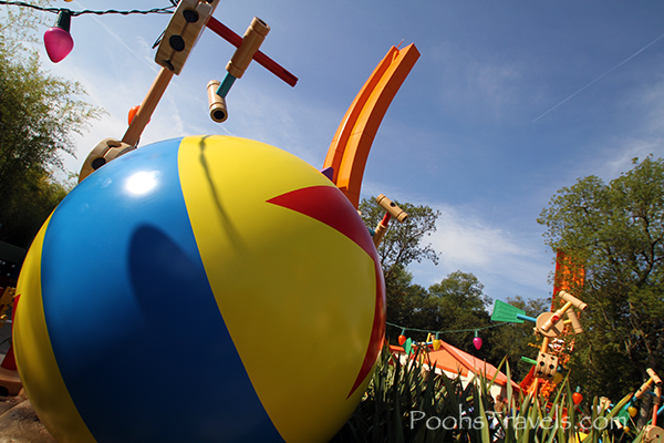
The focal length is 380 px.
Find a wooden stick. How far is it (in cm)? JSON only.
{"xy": [147, 106], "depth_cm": 399.8}
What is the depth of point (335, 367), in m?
2.863
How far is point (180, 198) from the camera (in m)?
2.809
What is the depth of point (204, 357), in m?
2.685
